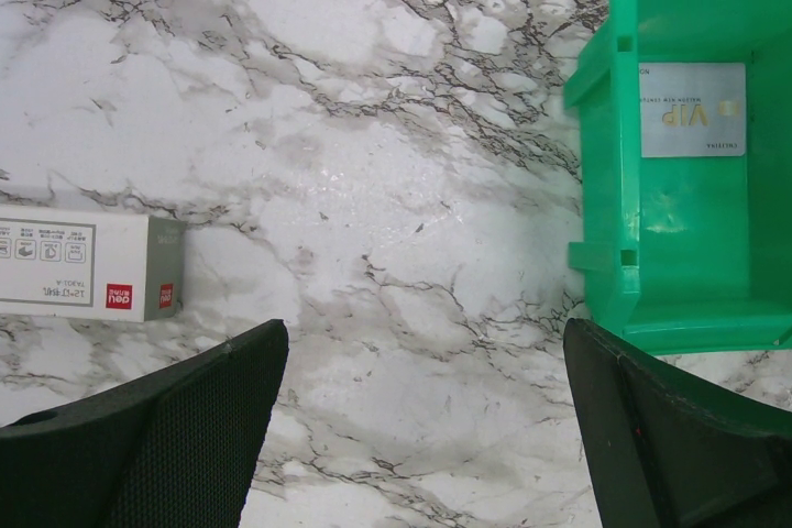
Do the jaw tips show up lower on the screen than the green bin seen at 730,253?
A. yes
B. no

A

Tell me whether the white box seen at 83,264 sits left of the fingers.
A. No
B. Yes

B

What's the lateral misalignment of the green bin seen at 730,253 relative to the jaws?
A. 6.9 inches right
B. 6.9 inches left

A

